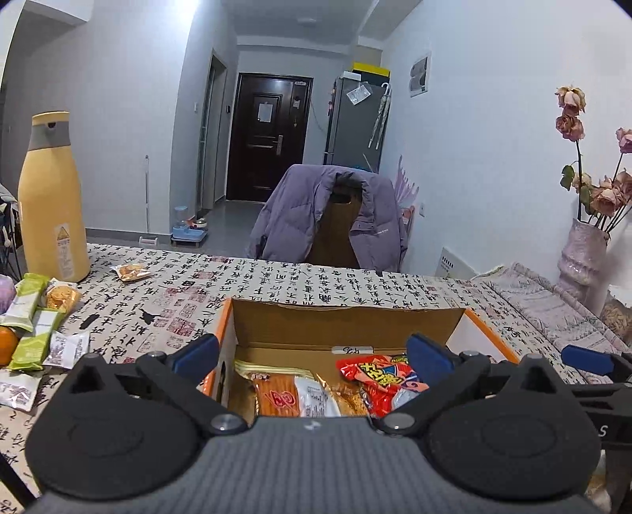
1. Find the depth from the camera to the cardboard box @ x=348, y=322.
approximately 36.2 cm
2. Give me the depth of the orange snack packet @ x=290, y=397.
approximately 26.9 cm
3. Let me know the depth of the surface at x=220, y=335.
approximately 26.2 cm
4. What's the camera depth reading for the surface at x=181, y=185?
approximately 270.2 cm
